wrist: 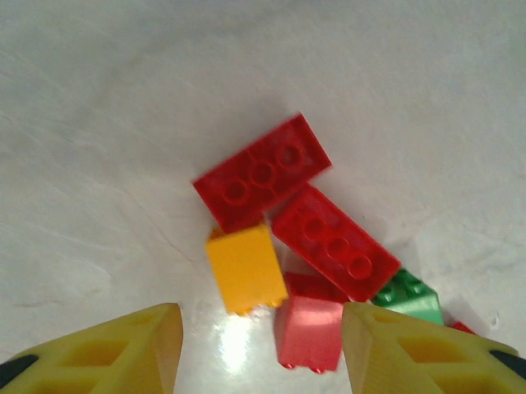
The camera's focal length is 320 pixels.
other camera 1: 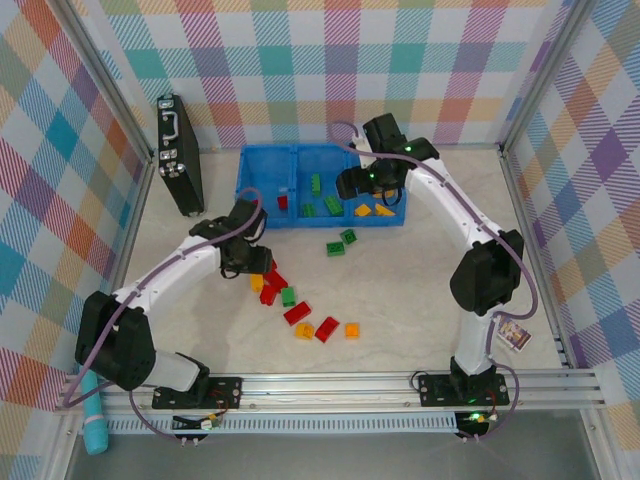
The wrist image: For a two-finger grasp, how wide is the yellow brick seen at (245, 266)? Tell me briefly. The span of the yellow brick seen at (245, 266) from edge to edge is 3.1 cm.
